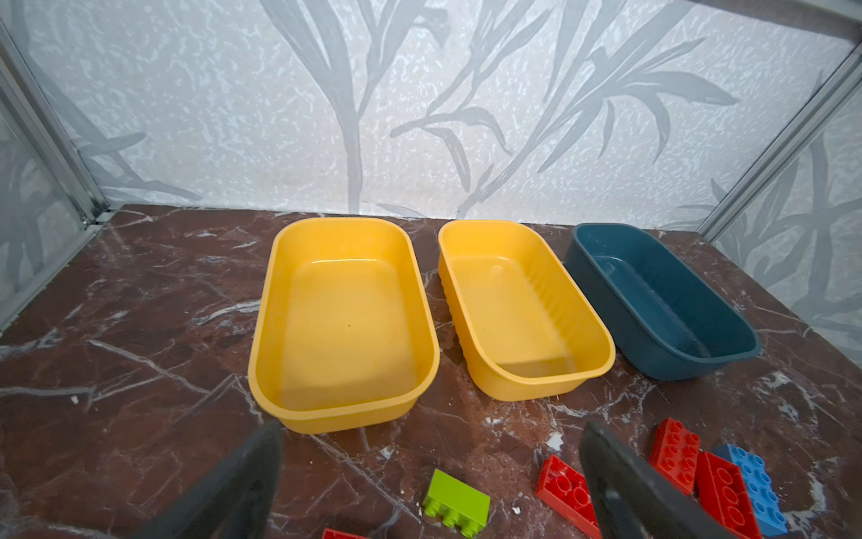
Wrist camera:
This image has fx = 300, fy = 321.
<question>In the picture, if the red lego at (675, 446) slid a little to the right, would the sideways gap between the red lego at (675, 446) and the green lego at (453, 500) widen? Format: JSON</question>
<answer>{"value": "yes"}</answer>
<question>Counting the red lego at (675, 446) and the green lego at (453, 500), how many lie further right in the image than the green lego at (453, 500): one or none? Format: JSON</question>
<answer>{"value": "one"}</answer>
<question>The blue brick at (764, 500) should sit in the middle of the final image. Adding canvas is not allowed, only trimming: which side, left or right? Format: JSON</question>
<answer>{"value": "left"}</answer>
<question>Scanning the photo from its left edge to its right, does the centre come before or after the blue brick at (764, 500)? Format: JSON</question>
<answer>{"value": "before"}</answer>
